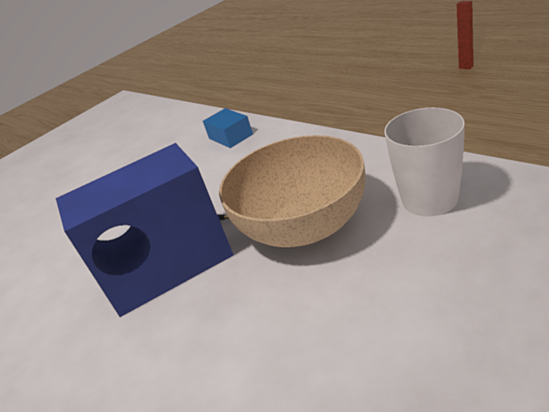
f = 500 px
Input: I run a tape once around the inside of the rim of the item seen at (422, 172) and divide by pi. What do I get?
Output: Around 3 in
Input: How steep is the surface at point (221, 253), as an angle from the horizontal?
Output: Around 90 degrees
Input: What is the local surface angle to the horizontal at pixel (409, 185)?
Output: Around 84 degrees
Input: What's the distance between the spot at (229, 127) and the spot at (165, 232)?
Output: Around 11 in
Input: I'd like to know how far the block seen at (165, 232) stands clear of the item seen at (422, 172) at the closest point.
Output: Around 7 in
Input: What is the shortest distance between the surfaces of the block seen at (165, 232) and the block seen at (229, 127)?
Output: Around 7 in
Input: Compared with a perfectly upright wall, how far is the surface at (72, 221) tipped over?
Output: Around 90 degrees
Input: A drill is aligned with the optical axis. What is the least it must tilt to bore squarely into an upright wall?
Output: Around 35 degrees
